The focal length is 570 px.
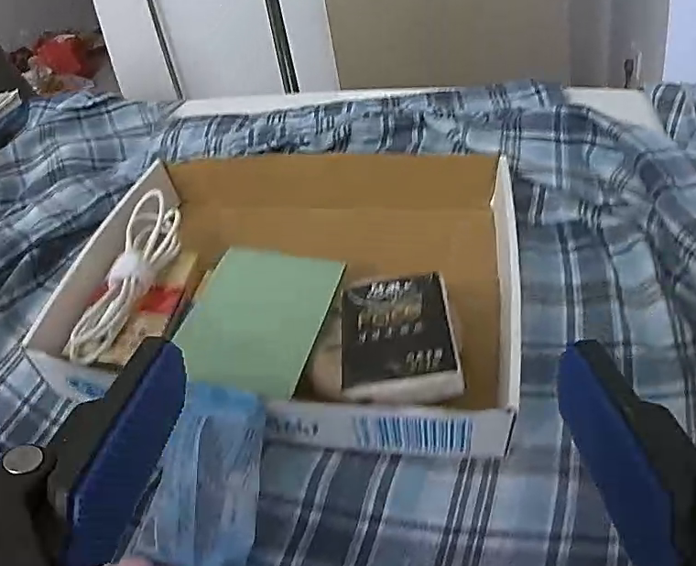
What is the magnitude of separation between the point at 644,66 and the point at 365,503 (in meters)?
1.430

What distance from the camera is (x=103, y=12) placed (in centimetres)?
163.7

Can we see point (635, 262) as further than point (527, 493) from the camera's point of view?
Yes

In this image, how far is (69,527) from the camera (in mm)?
68

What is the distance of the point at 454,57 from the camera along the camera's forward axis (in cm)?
110.6

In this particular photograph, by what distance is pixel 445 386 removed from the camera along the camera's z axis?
0.739ft

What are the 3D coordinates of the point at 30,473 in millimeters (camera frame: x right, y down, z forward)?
(-49, 31, 74)

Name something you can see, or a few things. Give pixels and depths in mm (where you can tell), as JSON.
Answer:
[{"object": "white cable", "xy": [130, 278]}, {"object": "black book", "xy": [400, 333], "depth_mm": 241}, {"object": "blue pack", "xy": [203, 480], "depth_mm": 205}, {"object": "blue plaid shirt", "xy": [689, 269], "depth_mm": 254}, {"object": "green notebook", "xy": [258, 324], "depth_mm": 278}, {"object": "box", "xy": [505, 278], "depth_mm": 273}]

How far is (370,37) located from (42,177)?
2.842ft

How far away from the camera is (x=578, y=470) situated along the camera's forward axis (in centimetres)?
22.3

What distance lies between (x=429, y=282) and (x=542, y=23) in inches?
38.73

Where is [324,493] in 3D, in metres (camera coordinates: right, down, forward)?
(-0.010, 0.092, 0.234)

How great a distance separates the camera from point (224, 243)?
0.369 m

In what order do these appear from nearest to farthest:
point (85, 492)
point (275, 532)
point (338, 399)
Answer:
point (85, 492) < point (275, 532) < point (338, 399)

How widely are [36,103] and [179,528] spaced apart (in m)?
0.507

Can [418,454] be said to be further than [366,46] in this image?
No

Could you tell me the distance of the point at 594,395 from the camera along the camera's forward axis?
9.8 centimetres

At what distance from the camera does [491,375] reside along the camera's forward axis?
10.56 inches
